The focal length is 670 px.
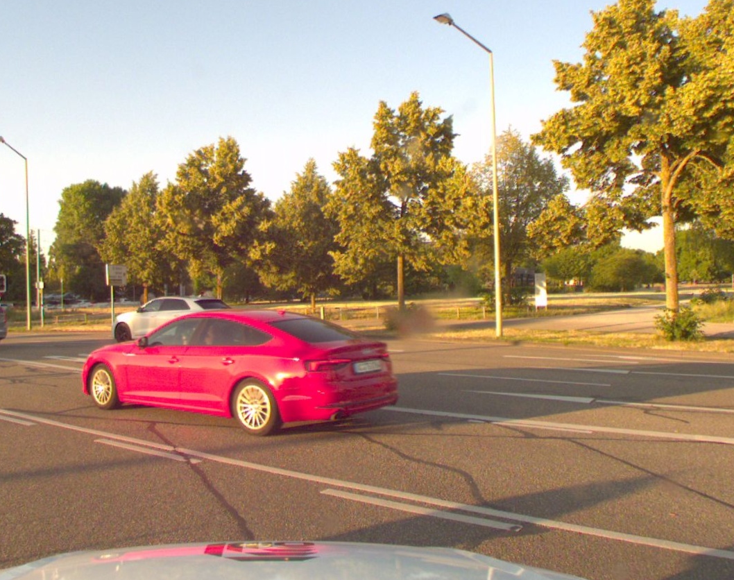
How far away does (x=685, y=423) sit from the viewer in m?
8.56

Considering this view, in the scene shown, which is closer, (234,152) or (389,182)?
(389,182)

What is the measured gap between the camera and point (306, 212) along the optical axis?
127ft

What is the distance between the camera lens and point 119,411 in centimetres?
860

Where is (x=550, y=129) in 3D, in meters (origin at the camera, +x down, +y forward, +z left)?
(-4.97, 22.43, -5.45)

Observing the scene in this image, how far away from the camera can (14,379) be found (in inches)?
471

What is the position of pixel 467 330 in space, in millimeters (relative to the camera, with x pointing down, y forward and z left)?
(1531, 26830, -3506)

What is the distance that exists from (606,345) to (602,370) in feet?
18.5

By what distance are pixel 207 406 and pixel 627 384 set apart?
24.5 feet

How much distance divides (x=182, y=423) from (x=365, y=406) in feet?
7.84

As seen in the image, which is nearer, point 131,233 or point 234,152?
point 234,152

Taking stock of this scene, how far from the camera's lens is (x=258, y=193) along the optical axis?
33139 millimetres

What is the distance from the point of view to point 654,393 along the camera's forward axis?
36.5 feet

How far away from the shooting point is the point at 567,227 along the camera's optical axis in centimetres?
2228

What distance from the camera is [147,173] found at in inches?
1742

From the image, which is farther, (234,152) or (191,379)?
(234,152)

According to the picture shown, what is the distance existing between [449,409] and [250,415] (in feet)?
9.92

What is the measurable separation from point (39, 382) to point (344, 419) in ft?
24.3

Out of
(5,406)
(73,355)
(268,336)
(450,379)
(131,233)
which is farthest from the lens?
(131,233)

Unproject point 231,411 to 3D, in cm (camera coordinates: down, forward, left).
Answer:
(137, 755, 161)

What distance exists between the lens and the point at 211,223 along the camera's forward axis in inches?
1262

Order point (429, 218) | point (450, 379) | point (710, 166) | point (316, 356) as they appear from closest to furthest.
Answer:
point (316, 356), point (450, 379), point (710, 166), point (429, 218)

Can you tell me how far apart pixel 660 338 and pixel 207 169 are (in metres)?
22.1
